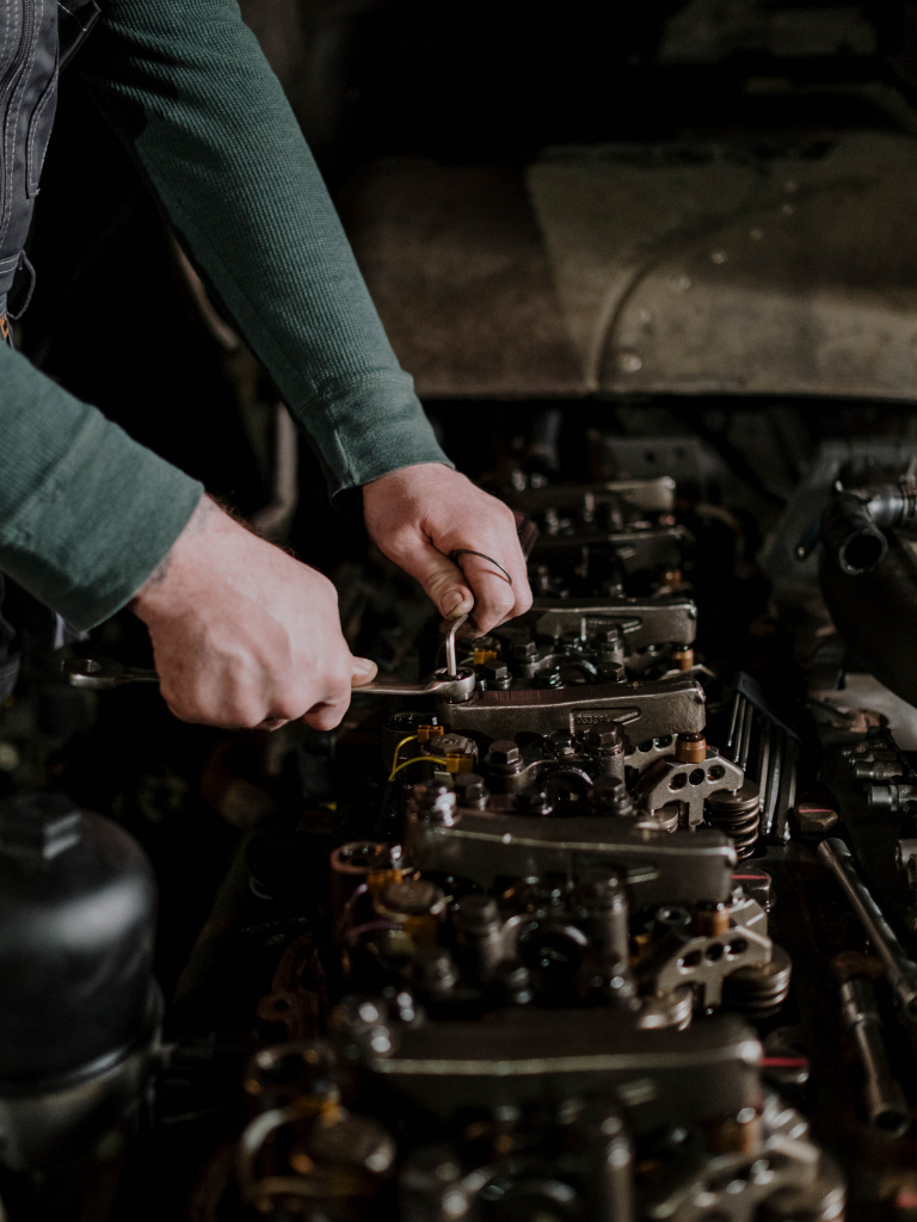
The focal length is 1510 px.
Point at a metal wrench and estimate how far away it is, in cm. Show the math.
Position in the image: (437, 684)
Edges: (62, 670), (473, 677)
Size in pixels = √((473 − 62)² + (677 − 670)²) = 411 px
Real size ≈ 20.2 cm
Depth = focal length × real size ÷ size in pixels = 1510 × 20.2 ÷ 411 = 74.2 cm
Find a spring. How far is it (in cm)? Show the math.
Position in the image: (759, 986)
Edges: (727, 1008), (792, 963)
Size in pixels = √((792 − 727)² + (1008 − 963)²) = 79 px
Real size ≈ 3.2 cm
Depth = focal length × real size ÷ size in pixels = 1510 × 3.2 ÷ 79 = 61.2 cm
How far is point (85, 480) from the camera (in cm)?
63.1
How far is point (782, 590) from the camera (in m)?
1.096
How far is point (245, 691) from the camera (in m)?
0.664
